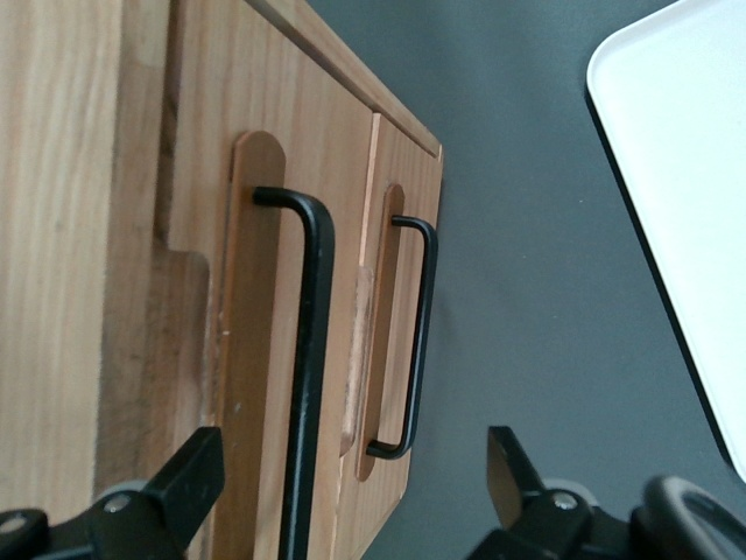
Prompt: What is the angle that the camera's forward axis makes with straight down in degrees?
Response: 24

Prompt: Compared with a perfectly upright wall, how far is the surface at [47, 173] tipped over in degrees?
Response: 88

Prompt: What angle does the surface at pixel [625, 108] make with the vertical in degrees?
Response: 90

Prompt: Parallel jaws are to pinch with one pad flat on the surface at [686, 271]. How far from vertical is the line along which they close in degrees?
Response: 1

